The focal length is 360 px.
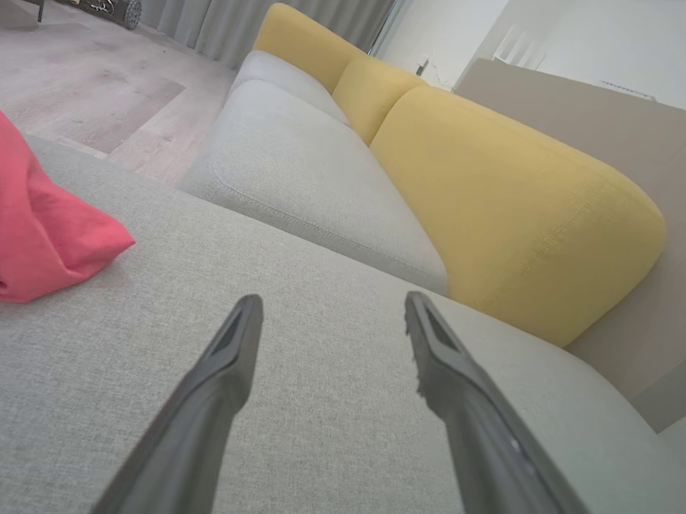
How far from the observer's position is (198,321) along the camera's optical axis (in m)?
0.264

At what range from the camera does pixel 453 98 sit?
1.282 m

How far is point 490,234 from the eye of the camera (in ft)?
2.629

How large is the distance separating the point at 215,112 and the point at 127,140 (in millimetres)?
899

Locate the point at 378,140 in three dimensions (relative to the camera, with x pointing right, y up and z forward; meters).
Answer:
(0.153, 0.505, 1.593)

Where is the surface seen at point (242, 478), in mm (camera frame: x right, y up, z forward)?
(-57, -125, 194)

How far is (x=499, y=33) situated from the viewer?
174.2 centimetres

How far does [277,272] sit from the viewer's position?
0.371m

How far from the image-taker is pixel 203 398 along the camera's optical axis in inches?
2.73

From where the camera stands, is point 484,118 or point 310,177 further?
point 484,118

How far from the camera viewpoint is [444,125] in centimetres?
115.9

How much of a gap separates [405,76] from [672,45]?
976mm

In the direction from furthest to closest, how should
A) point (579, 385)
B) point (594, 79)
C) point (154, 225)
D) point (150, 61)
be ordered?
1. point (150, 61)
2. point (594, 79)
3. point (579, 385)
4. point (154, 225)

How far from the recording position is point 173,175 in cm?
121.4

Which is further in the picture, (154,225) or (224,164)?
(224,164)

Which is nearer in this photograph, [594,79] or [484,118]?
[484,118]

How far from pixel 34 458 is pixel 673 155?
118.3 cm

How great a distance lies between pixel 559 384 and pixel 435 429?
12.18 inches

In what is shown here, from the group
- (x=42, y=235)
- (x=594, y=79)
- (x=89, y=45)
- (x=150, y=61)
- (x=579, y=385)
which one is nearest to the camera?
(x=42, y=235)

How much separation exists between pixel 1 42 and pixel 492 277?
1.995 metres

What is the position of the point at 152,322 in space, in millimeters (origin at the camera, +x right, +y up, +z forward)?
(-132, -45, 243)

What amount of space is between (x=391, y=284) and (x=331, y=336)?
18.7cm

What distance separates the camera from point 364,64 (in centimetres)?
222.7
